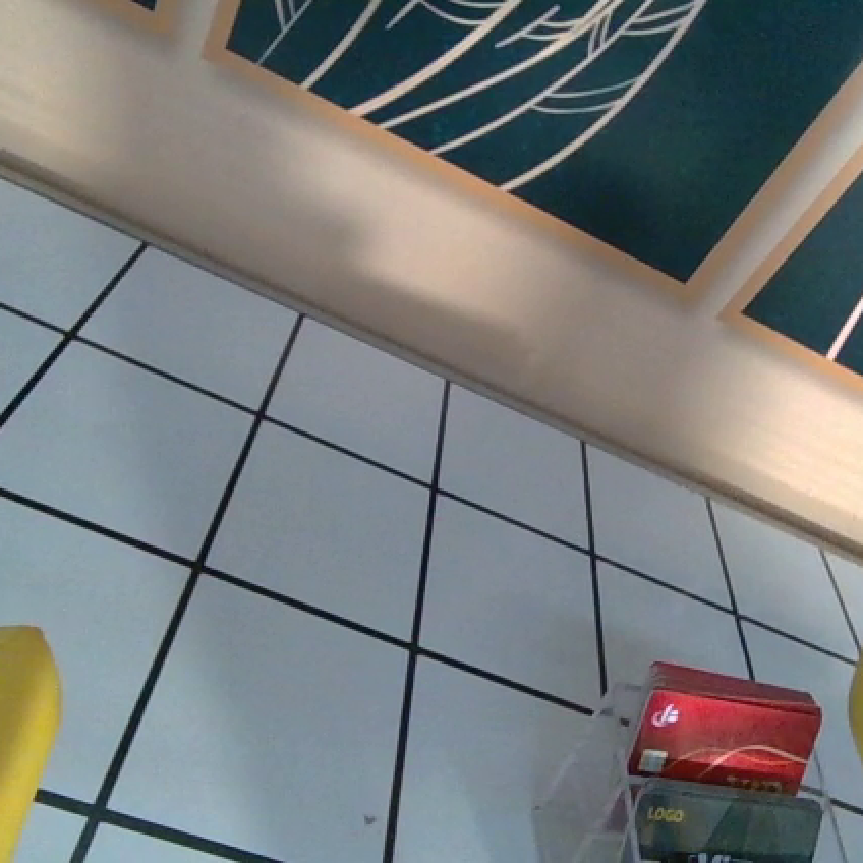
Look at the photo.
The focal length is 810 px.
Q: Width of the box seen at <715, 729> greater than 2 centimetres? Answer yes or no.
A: Yes
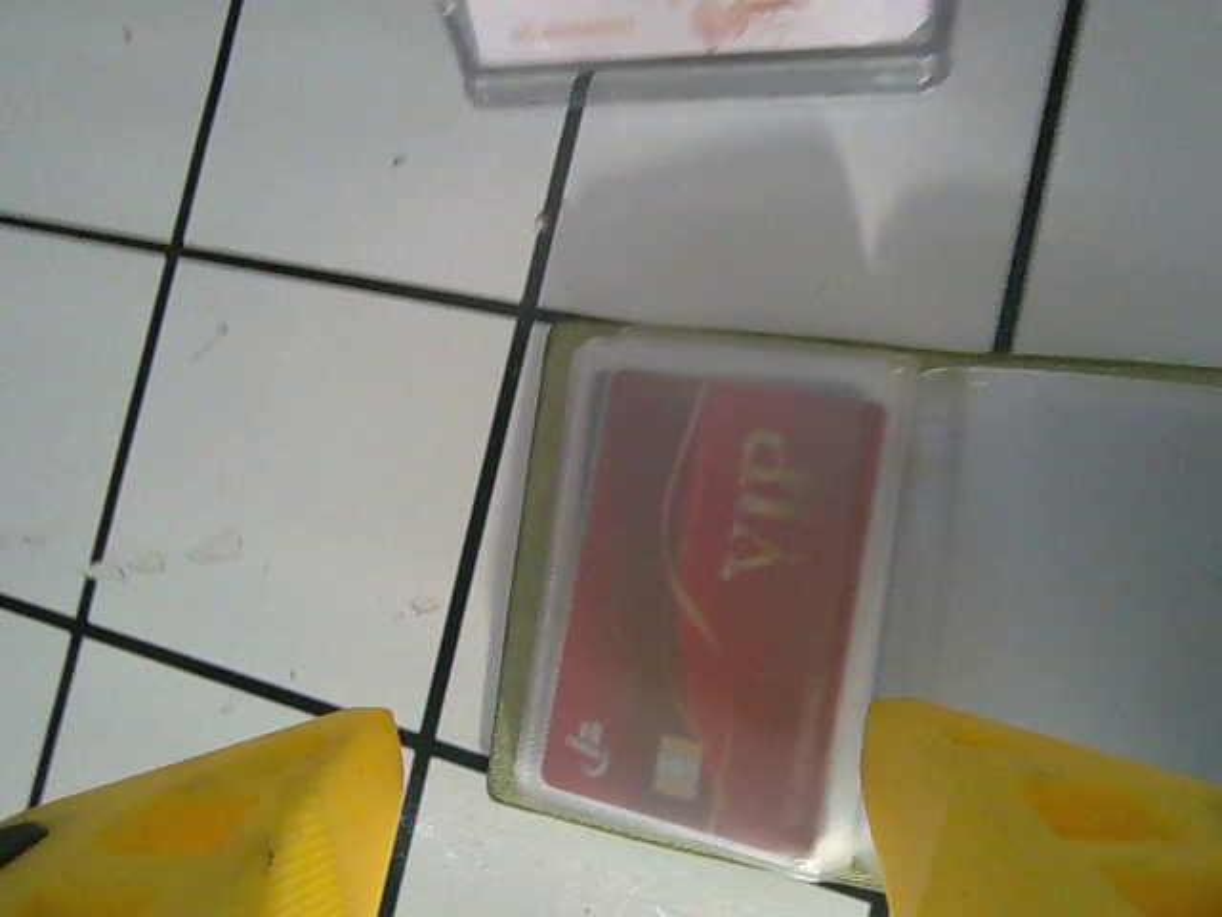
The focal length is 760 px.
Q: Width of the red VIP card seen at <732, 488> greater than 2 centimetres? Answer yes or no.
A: Yes
